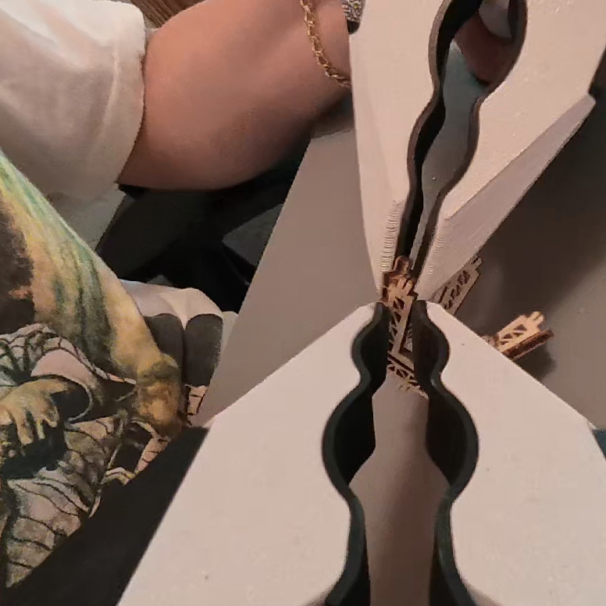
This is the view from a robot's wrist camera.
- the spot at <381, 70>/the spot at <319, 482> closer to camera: the spot at <319, 482>
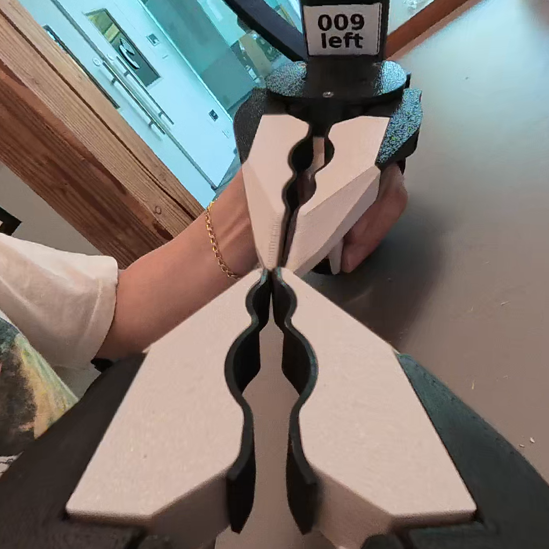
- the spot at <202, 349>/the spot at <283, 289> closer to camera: the spot at <202, 349>
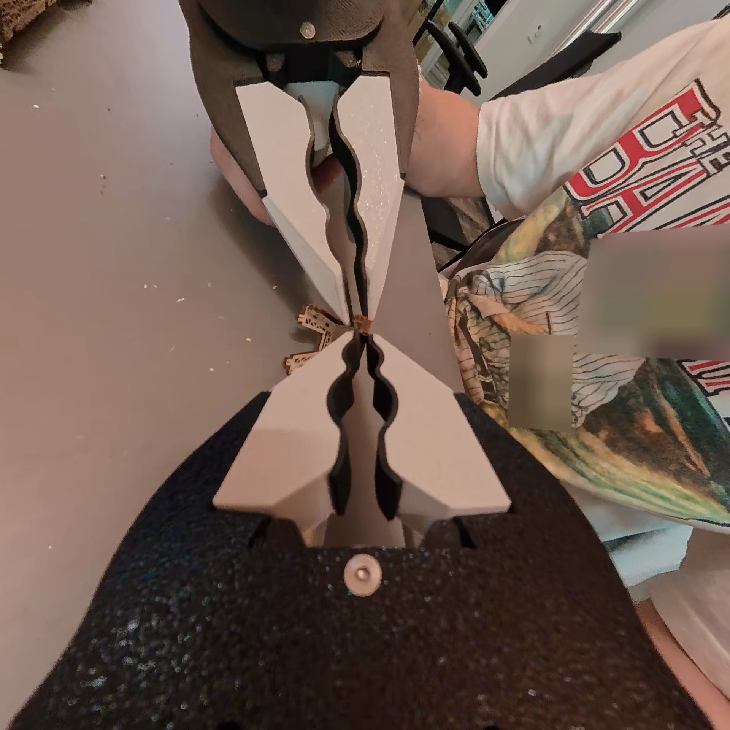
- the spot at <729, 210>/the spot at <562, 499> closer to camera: the spot at <562, 499>
